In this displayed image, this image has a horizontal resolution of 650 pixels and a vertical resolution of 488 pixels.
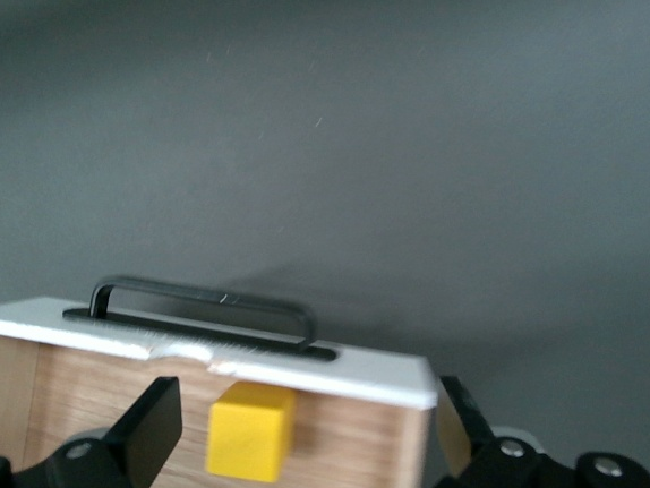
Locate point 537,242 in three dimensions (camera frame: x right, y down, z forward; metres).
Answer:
(0.203, -0.001, 0.416)

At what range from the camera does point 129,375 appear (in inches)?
13.95

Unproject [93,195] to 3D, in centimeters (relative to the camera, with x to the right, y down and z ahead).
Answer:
(-24.3, -5.1, 45.9)

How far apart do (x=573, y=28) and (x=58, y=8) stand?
513mm

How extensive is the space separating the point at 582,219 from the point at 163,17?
1.502 feet

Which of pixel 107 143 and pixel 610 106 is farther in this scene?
pixel 107 143

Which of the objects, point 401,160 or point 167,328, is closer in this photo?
point 167,328

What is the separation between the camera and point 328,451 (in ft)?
1.123

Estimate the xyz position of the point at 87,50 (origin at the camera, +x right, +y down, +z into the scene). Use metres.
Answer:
(-0.246, -0.201, 0.449)

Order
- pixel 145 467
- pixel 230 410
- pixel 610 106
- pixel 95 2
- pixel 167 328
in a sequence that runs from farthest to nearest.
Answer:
pixel 95 2
pixel 610 106
pixel 167 328
pixel 230 410
pixel 145 467

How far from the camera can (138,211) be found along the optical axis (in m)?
0.455

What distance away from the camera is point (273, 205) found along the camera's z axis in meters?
0.440

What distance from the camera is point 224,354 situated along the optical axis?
286 millimetres

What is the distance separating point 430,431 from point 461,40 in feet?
1.256

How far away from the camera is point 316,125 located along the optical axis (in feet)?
1.411

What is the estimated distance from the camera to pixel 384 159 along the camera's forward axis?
42.5 cm

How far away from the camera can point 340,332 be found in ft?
1.449

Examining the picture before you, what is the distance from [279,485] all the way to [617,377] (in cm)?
33.0

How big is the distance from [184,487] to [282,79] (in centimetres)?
37.5

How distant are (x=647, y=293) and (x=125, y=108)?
0.545m

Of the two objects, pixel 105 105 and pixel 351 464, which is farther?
pixel 105 105

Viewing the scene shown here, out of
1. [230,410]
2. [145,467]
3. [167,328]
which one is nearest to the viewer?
[145,467]

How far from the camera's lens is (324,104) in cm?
42.8
